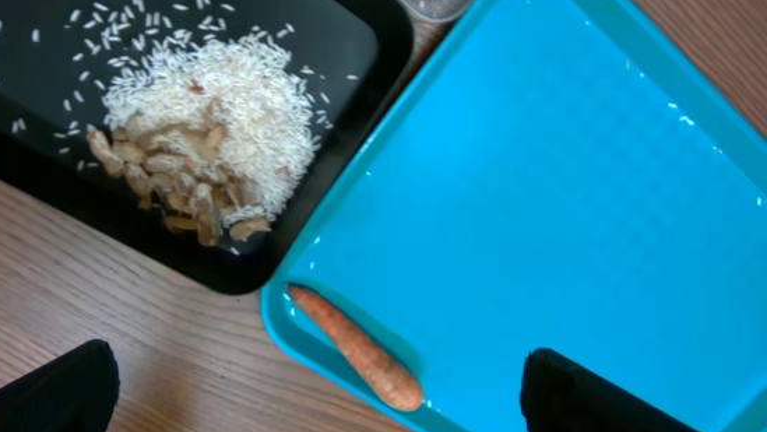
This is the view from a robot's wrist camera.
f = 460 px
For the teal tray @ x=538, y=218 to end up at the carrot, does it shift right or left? left
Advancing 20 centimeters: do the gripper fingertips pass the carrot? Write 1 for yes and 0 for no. 1
